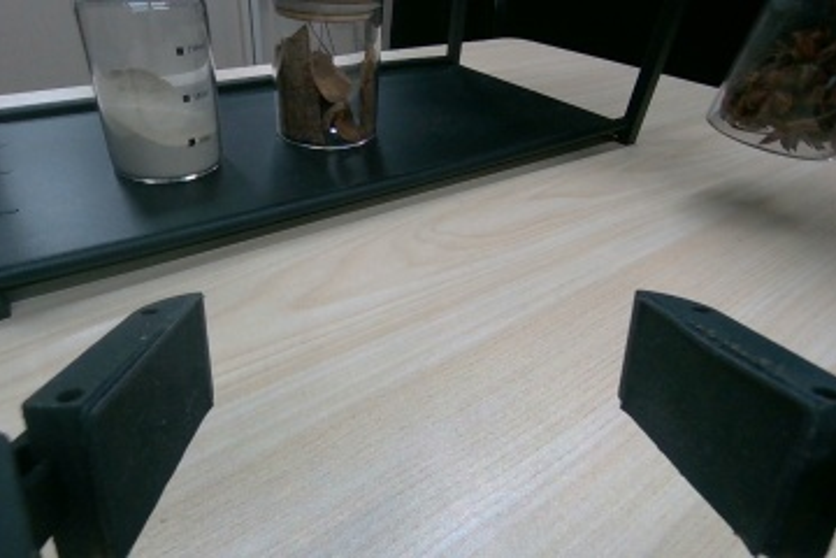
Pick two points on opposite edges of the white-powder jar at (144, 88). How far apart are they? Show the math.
Actual size ≈ 5.4 cm
Edge pixels: (96, 95), (214, 79)
Size in pixels = √((214 - 96)² + (95 - 79)²) = 119 px
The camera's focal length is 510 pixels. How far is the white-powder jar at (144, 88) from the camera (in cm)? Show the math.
Depth = focal length × actual size / size in pixels = 510 × 5.4 / 119 = 23.1 cm
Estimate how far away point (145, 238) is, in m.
0.208
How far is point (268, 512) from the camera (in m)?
0.132
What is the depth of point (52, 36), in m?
1.321
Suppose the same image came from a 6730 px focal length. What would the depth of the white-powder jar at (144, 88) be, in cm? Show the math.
Depth = focal length × actual size / size in pixels = 6730 × 5.4 / 119 = 305.4 cm
